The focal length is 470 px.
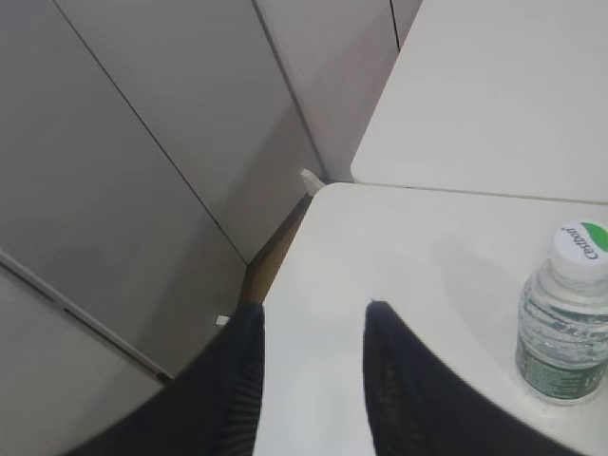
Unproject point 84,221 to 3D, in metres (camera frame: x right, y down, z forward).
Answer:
(-0.399, 0.017, 0.850)

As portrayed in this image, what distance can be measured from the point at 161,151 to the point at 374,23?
0.570 m

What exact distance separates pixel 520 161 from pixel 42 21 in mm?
772

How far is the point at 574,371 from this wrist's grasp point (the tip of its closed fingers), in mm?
256

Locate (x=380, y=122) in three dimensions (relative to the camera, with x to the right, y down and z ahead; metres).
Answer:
(0.103, -0.123, 0.636)

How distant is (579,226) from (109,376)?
87.3 centimetres

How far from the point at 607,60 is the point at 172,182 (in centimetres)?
85.2

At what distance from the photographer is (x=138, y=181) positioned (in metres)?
0.984

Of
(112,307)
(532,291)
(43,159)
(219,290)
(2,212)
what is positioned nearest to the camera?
(532,291)

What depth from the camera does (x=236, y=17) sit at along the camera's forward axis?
111.3 cm

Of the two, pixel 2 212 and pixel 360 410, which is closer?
pixel 360 410

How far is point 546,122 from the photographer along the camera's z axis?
21.56 inches

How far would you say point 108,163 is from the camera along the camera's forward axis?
912 mm

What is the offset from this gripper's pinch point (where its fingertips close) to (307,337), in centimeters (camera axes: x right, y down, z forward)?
(0.0, 9.2, 33.9)

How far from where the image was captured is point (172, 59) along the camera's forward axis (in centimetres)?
101.0

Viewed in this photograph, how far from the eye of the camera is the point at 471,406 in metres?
0.074

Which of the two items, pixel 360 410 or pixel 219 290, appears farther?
pixel 219 290

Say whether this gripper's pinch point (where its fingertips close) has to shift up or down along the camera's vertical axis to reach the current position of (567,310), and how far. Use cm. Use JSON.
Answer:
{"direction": "down", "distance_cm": 2.5}

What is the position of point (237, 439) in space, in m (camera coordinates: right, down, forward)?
(-0.012, 0.040, 0.083)

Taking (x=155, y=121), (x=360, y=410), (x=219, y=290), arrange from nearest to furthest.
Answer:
(x=360, y=410), (x=155, y=121), (x=219, y=290)

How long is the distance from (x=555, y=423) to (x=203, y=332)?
3.074 feet

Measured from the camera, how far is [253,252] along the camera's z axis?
139.8 centimetres

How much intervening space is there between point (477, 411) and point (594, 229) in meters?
0.221

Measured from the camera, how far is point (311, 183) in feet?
4.863

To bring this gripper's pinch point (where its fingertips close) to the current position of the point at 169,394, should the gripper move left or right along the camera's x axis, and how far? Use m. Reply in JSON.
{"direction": "left", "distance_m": 0.024}

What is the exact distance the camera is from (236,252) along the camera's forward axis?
1.333m

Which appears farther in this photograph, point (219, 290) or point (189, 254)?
point (219, 290)
